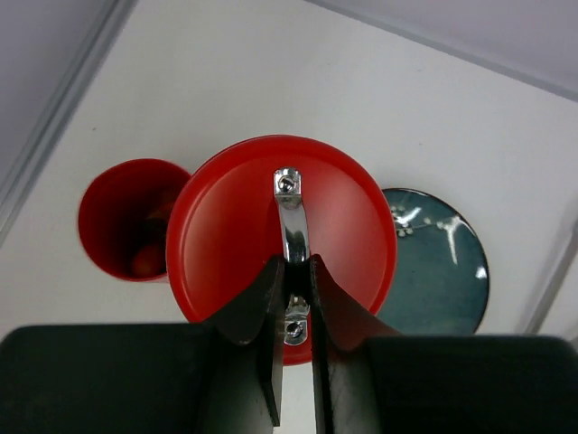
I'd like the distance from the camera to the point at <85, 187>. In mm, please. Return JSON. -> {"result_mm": 440}
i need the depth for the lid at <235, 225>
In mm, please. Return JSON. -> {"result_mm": 159}
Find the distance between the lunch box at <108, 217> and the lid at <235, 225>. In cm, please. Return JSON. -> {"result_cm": 22.0}
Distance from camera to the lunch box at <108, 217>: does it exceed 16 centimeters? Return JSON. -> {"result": true}
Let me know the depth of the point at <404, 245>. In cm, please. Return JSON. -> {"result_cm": 44.2}
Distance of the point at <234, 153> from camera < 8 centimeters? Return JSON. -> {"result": false}
